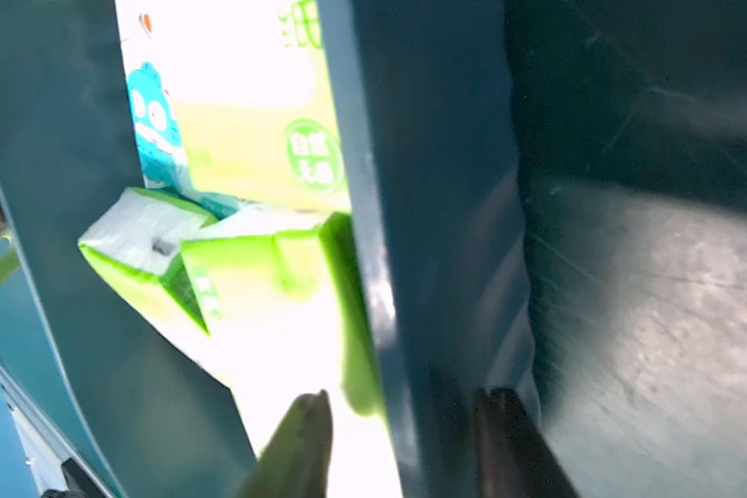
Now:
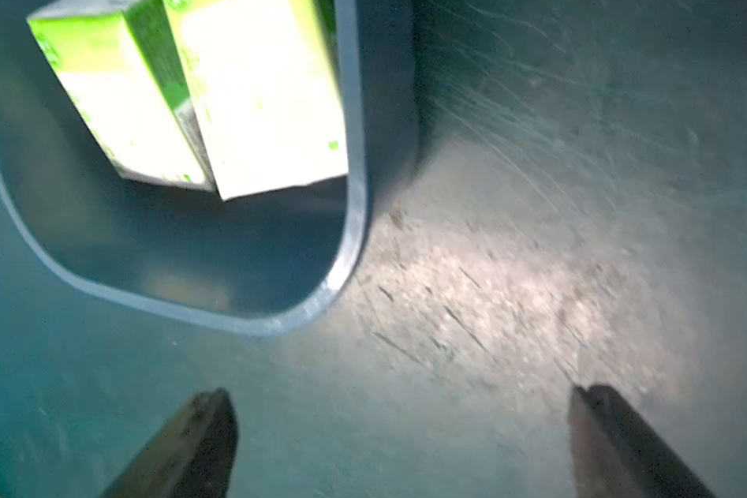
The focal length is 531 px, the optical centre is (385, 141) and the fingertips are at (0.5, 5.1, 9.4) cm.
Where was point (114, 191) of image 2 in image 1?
[206, 389]
